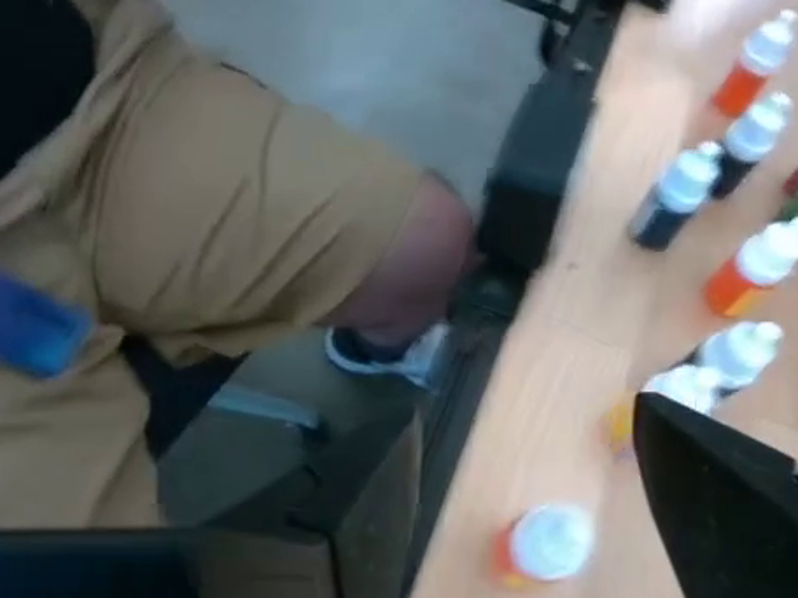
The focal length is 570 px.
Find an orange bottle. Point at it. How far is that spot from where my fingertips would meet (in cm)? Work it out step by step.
Where the fingertips would meet: at (530, 414), depth ≈ 10.9 cm
Orange bottle: at (546, 542), depth ≈ 13.2 cm
Forward = object depth − fingertip depth = 13.2 − 10.9 = 2.3 cm
Right of the fingertips ≈ 0.6 cm
Down from the fingertips ≈ 3.4 cm
Straight-line distance = √(forward² + right² + down²) = √(2.3² + 0.6² + 3.4²) = 4.1 cm
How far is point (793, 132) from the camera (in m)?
0.28
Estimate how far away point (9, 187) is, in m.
0.39
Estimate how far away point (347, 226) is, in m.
0.50
